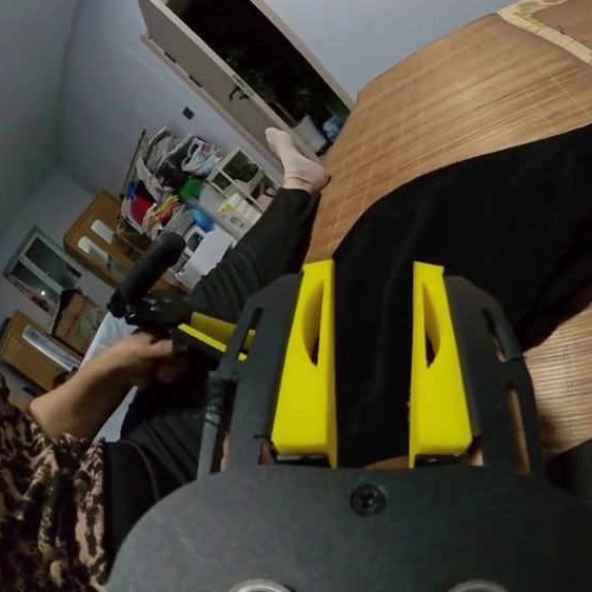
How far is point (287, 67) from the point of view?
9.492 feet

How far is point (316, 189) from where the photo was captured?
823 millimetres

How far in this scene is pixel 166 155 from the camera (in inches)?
111.97

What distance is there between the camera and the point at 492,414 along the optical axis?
0.185 feet

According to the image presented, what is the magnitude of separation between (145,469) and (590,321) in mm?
505

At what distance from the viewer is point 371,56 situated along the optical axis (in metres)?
1.656

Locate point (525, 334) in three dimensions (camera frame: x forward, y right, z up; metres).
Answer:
(0.199, 0.194, -0.037)

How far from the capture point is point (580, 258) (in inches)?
6.46

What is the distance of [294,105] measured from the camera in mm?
3307

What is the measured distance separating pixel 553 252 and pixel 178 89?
11.307 ft

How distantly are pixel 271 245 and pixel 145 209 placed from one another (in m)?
3.285

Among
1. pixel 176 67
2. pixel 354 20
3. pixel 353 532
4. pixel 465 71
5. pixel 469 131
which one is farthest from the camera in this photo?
pixel 176 67

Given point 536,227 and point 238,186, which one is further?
point 238,186

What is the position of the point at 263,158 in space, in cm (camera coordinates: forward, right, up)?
(289.1, -38.8, 140.6)

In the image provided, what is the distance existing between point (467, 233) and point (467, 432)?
26.0cm

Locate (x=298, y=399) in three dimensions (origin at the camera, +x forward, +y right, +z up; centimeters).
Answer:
(7.2, 0.0, -2.6)

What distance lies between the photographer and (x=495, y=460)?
0.160ft

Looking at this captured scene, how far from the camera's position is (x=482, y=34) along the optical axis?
26.27 inches

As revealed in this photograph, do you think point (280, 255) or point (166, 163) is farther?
point (166, 163)

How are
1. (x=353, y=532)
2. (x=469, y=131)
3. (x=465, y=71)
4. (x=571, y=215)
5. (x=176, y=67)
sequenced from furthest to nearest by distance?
1. (x=176, y=67)
2. (x=465, y=71)
3. (x=469, y=131)
4. (x=571, y=215)
5. (x=353, y=532)

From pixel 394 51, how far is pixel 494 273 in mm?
2216

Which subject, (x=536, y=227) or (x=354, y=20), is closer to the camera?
(x=536, y=227)

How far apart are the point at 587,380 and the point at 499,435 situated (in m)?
0.208
